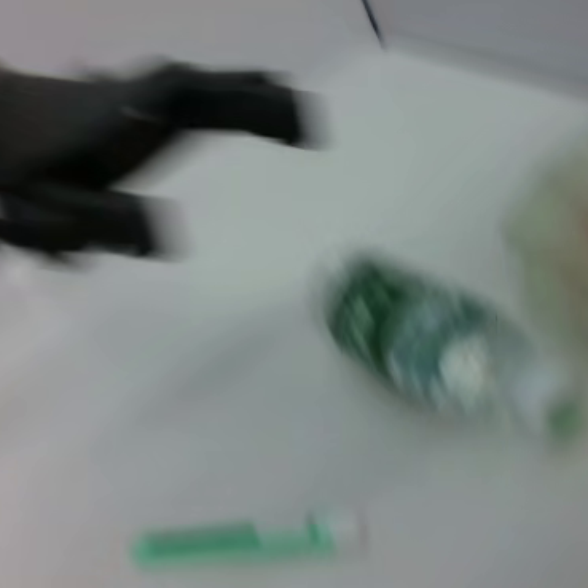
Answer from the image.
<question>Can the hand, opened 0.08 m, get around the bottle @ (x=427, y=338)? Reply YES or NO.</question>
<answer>YES.</answer>
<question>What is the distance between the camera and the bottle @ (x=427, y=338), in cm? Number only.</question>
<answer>46.2</answer>
